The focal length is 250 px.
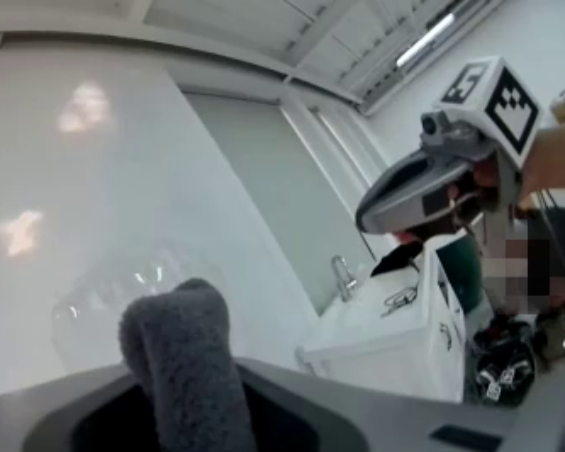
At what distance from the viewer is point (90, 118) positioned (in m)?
0.810

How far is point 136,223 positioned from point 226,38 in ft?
6.143

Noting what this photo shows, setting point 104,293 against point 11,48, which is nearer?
point 104,293

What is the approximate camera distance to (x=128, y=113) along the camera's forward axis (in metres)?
0.968

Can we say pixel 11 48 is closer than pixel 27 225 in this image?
No

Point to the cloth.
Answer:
(190, 386)

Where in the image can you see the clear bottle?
[119, 291]

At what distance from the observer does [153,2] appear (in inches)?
45.31

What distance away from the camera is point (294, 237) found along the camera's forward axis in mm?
1603

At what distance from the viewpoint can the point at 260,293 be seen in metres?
1.039

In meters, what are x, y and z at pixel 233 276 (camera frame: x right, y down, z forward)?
(-0.185, 0.196, 0.976)

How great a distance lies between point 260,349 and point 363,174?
2.931 m

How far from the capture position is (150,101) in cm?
111.1

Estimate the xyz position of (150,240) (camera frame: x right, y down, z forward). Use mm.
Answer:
(-439, 49, 779)

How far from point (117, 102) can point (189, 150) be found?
0.417 m

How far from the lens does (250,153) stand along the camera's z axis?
68.86 inches

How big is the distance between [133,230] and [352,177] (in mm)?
2177

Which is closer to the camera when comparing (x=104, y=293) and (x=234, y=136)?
(x=104, y=293)

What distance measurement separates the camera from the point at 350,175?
2533 millimetres
